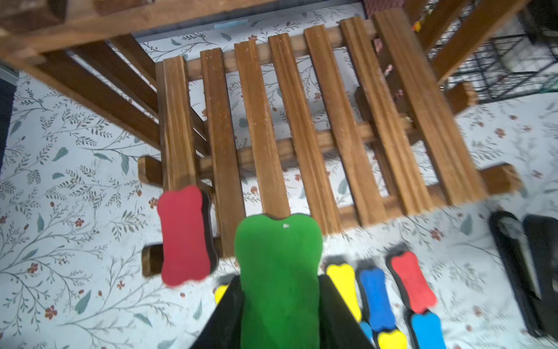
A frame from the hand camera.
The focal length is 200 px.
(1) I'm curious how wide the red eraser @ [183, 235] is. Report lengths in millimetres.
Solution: 37 mm
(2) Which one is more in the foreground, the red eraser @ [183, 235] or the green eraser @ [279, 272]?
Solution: The green eraser
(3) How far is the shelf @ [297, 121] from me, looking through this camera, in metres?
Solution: 0.194 m
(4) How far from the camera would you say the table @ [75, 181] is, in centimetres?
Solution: 34.9 cm
